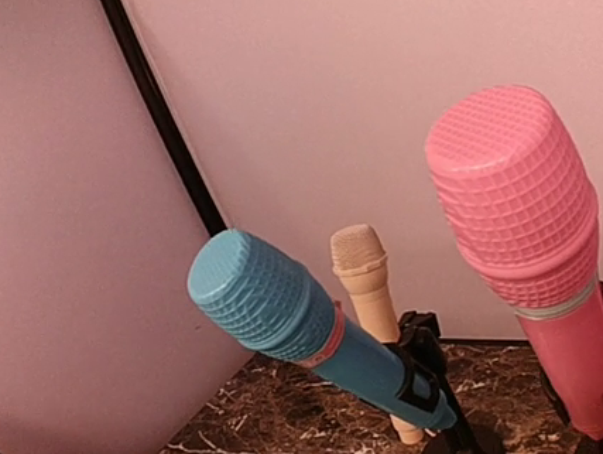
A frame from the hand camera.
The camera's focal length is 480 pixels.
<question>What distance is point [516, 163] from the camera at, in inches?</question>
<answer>4.1 inches</answer>
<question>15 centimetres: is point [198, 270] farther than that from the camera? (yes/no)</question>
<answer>yes</answer>
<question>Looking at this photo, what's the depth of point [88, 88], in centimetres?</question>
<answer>85.2 centimetres</answer>
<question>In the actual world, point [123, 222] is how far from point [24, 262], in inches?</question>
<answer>8.3 inches</answer>
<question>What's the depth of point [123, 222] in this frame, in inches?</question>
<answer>35.0 inches</answer>
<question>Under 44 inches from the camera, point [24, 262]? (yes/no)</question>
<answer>yes</answer>
